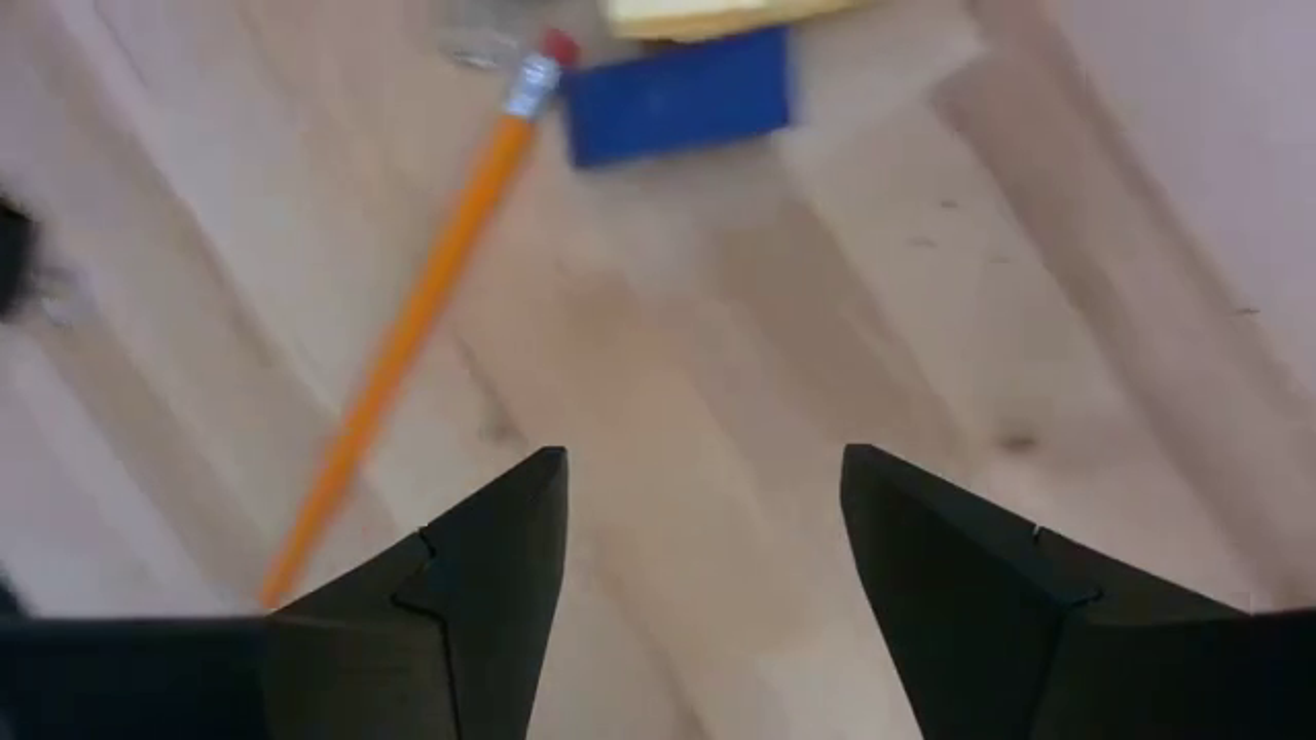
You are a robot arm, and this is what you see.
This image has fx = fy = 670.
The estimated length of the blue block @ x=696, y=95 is 0.047 m.
